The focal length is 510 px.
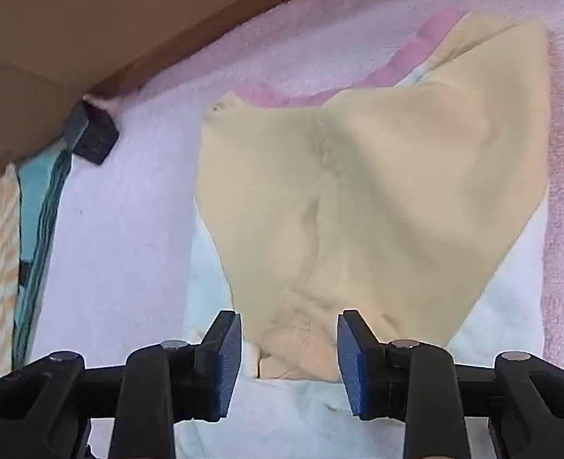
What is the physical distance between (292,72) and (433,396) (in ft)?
0.908

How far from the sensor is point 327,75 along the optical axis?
301 millimetres

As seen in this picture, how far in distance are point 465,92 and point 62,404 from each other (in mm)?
194

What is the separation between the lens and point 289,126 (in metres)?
0.292

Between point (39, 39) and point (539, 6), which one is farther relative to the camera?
point (39, 39)

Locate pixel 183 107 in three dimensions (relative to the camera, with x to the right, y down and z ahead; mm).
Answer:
(-83, -102, 413)

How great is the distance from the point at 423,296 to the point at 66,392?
0.148 metres

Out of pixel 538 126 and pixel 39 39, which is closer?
pixel 538 126

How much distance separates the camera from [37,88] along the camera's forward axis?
0.514 m

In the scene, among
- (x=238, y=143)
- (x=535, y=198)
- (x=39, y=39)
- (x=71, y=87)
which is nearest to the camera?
(x=535, y=198)

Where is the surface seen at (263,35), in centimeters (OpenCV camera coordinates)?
(-1.4, -14.2, 35.5)

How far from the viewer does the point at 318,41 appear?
1.028ft

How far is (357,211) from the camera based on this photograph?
22.9 centimetres

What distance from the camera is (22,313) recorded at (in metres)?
0.556

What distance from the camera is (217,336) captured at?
0.404ft

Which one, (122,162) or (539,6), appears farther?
(122,162)

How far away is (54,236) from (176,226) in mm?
241

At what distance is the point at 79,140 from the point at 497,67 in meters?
0.402

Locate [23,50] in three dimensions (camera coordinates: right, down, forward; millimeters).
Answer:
(-254, -173, 430)

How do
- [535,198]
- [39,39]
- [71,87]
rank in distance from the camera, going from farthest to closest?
[71,87]
[39,39]
[535,198]

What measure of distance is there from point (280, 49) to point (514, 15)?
16.8 cm

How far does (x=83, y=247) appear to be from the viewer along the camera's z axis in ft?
1.561

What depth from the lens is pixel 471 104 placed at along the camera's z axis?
202mm
